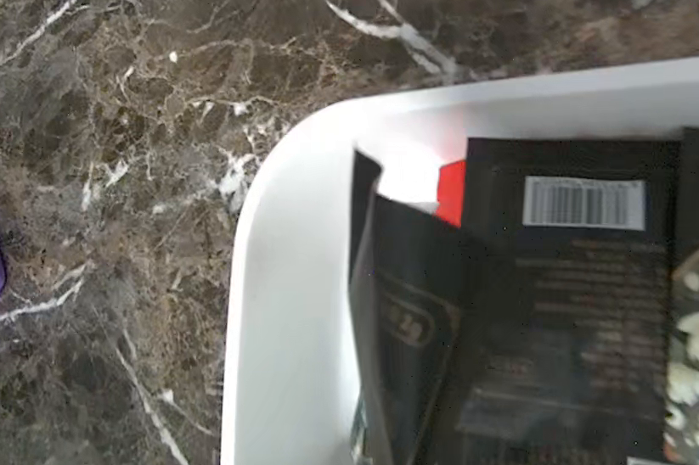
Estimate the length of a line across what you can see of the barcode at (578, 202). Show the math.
Real size ≈ 3.5 cm
Opposite edges: (524, 200), (644, 206)
Size in pixels = √((644 - 524)² + (206 - 200)²) = 120 px
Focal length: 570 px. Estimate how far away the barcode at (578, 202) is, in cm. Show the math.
Depth = focal length · real size / size in pixels = 570 · 3.5 / 120 = 16.6 cm
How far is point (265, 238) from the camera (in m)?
0.204
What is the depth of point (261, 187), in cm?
19.9
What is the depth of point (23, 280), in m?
0.365
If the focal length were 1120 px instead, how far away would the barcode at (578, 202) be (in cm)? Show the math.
Depth = focal length · real size / size in pixels = 1120 · 3.5 / 120 = 32.7 cm
